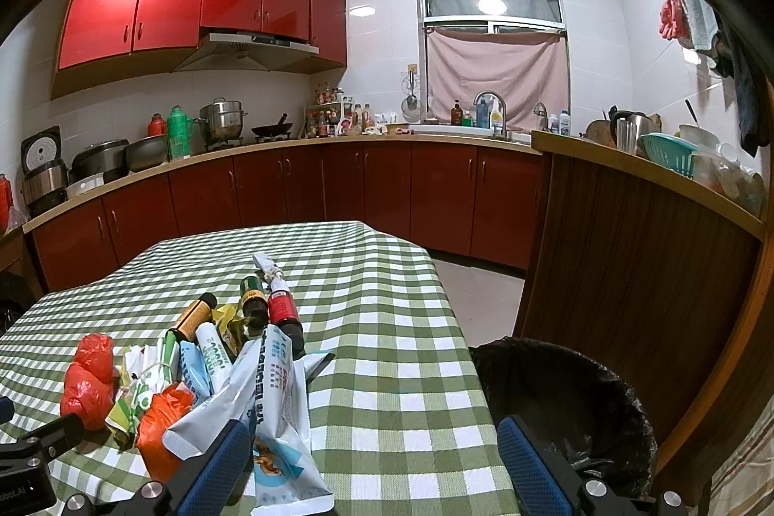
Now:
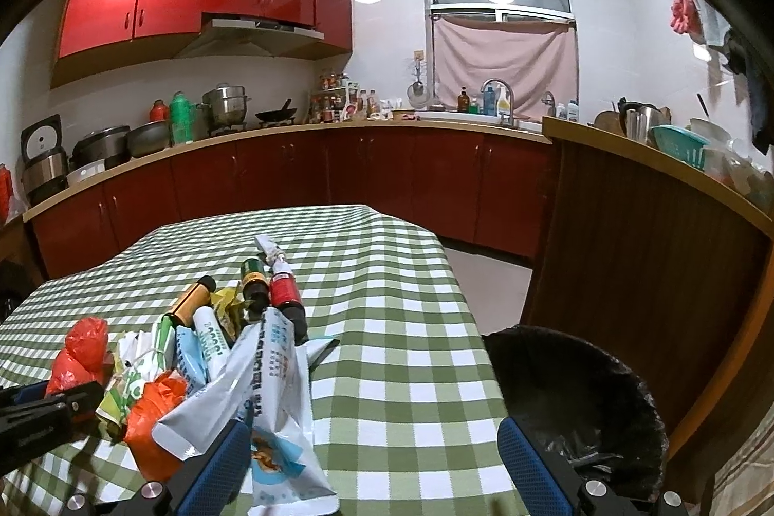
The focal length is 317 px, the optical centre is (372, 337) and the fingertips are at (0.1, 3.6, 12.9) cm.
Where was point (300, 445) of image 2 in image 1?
[299, 449]
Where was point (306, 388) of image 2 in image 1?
[303, 398]
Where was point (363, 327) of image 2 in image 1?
[357, 341]
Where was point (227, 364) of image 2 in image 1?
[231, 377]
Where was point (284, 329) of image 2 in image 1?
[283, 345]
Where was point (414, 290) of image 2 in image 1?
[405, 306]
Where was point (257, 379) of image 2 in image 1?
[259, 390]
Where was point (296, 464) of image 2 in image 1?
[295, 467]
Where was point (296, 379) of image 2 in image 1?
[294, 390]
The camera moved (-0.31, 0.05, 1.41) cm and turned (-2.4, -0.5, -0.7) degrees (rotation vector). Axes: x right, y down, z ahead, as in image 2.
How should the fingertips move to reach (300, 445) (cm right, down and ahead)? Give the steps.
Same point in image 1: (299, 449)
Lens distortion: too large to triangulate
Depth ≈ 12.5 cm
Right of the camera ≈ -3.0 cm
Down from the camera ≈ 4.5 cm
From the fingertips = (right, down, depth) - fingertips = (-3.0, 4.5, 12.5) - (0.1, 3.6, 12.9) = (-3.1, 0.9, -0.4) cm
Between the fingers? maybe
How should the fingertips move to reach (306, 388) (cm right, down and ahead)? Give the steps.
Same point in image 1: (303, 398)
Lens distortion: small
With the camera's turn undone = (303, 398) rotated by (2.4, 0.5, 0.7) degrees = (306, 383)
Disparity in y = 383 - 388 = -5 px, too small to triangulate
Depth ≈ 17.1 cm
Right of the camera = (x - centre x) × depth / focal length = (306 - 372) × 17.1 / 317 = -3.6 cm
Down from the camera = (y - centre y) × depth / focal length = (388 - 337) × 17.1 / 317 = 2.8 cm
From the fingertips = (right, down, depth) - fingertips = (-3.6, 2.8, 17.1) - (0.1, 3.6, 12.9) = (-3.7, -0.8, 4.2) cm
Between the fingers? no
